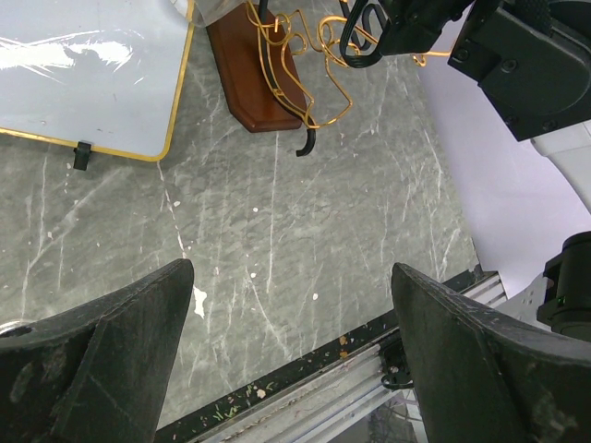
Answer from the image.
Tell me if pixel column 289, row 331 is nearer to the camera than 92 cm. Yes
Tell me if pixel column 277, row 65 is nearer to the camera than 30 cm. No
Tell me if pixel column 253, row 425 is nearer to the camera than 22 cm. No
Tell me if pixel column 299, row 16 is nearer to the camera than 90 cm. Yes
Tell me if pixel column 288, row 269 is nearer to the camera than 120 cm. Yes
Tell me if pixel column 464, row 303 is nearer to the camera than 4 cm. No
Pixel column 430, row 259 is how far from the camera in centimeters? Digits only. 70.0
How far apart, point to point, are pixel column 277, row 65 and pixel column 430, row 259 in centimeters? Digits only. 45.2
